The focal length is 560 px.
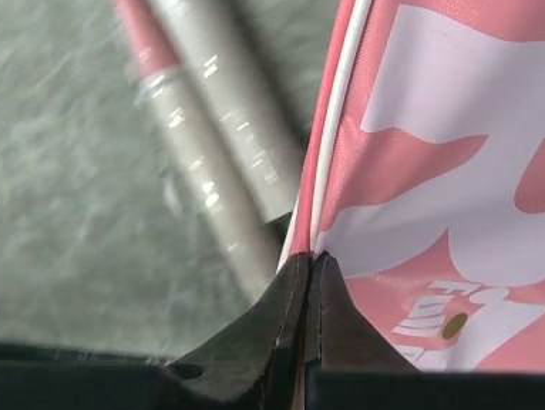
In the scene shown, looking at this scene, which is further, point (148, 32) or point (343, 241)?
point (148, 32)

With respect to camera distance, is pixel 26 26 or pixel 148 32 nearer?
pixel 148 32

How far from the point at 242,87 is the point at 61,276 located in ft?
0.735

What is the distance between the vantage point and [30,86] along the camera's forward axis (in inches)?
12.91

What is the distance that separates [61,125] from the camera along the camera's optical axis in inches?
13.02

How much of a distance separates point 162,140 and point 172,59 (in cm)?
5.5

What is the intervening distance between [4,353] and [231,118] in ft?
1.115

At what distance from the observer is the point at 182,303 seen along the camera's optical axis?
351mm

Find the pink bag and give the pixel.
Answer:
(507, 144)

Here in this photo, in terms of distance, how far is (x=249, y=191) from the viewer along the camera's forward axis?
27.4 cm

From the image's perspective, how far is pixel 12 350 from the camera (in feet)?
1.536

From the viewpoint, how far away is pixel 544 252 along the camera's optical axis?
0.204m

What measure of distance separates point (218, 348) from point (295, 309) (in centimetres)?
2.1

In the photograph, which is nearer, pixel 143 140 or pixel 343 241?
pixel 343 241

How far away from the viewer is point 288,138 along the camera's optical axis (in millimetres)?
250

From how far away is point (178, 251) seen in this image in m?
0.332

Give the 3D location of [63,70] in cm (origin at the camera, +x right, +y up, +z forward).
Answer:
(-11.2, 7.2, 31.1)

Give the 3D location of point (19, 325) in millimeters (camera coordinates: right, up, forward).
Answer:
(-192, -92, 448)
